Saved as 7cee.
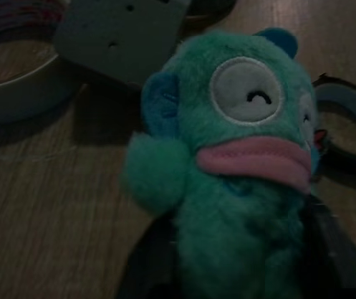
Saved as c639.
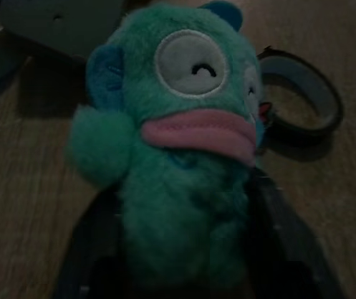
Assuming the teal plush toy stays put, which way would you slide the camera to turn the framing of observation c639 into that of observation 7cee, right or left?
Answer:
left
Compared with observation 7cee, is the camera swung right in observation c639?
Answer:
yes
